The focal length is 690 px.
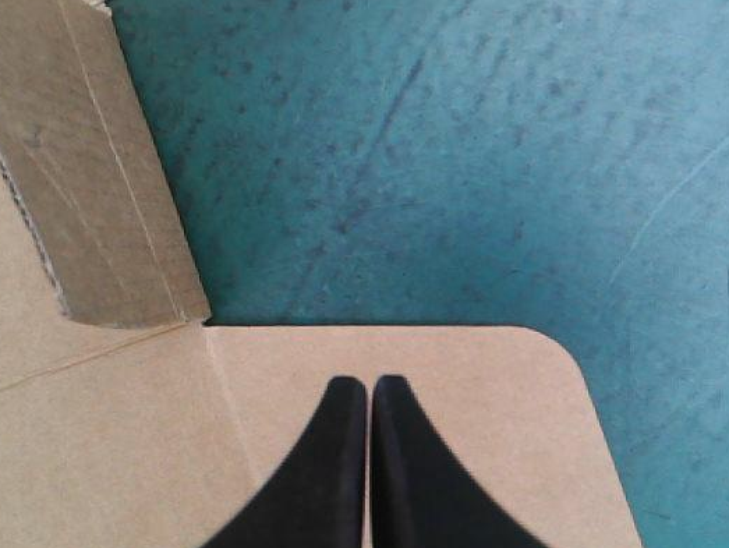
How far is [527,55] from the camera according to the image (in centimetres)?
18.1

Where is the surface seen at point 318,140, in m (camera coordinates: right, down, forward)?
(-0.013, -0.038, 0.196)

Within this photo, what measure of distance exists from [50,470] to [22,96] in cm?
13.8

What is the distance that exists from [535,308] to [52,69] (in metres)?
0.135

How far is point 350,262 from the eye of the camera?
7.85 inches

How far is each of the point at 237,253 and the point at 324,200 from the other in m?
0.031

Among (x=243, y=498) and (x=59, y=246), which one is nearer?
(x=59, y=246)

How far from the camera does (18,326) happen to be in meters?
0.220

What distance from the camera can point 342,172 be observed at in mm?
196

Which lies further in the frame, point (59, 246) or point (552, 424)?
point (552, 424)

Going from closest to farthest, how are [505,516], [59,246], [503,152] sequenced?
[505,516] → [59,246] → [503,152]

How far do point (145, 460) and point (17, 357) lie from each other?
0.053m

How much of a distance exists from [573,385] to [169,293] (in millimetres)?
111

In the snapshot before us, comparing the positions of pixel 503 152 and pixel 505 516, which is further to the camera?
pixel 503 152

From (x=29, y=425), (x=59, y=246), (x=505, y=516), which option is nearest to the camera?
(x=505, y=516)

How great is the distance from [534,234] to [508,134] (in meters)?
0.028

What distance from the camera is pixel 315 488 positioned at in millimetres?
84

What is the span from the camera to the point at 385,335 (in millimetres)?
199

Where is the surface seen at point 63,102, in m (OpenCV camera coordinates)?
(-0.066, -0.038, 0.151)

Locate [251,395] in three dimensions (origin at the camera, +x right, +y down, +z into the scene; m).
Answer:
(-0.034, 0.036, 0.208)

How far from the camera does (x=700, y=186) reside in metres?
0.178

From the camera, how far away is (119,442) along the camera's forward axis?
218 millimetres

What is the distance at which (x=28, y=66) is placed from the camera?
14.0 centimetres
